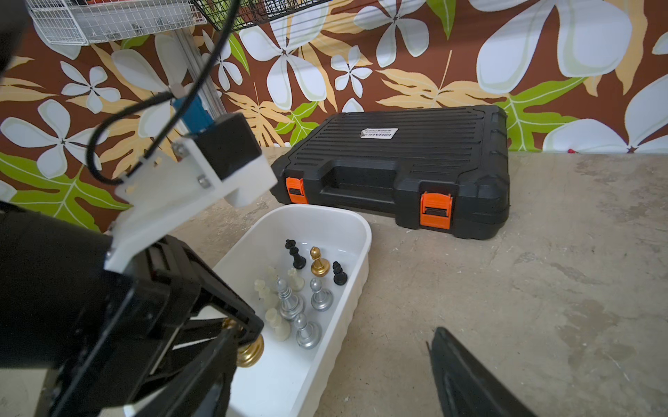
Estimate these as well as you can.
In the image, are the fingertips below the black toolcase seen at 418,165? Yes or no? Yes.
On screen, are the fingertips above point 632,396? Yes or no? Yes.
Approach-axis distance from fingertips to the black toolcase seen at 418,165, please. The black toolcase seen at 418,165: 25.0 centimetres.
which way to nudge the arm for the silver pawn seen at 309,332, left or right The answer is left.
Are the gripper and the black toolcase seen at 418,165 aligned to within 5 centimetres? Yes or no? No.
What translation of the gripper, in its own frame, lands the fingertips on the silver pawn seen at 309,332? Move 2.6 centimetres left, 13.6 centimetres down and 10.6 centimetres forward.
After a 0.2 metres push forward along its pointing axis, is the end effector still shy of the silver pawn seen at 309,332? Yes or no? No.
